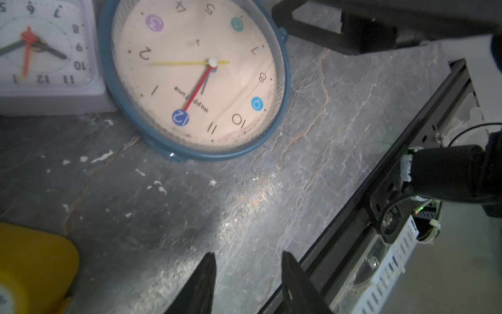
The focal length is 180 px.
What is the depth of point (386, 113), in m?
0.250
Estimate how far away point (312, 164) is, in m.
0.192
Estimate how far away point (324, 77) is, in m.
0.207
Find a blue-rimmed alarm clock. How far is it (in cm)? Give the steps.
Position in the image: (195, 73)
Endpoints: (107, 80), (290, 80)
Size in pixels = 290 - 107 = 183 px
Actual size ≈ 12.4 cm
Distance = focal length × actual size / size in pixels = 180 × 12.4 / 183 = 12.2 cm
